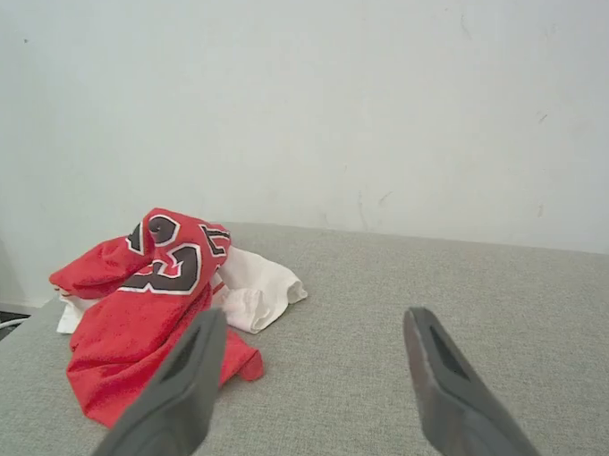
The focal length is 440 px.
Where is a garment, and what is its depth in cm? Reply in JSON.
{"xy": [148, 271], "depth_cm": 32.9}
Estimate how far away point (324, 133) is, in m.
0.647
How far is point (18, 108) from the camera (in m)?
0.722
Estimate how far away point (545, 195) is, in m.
0.631
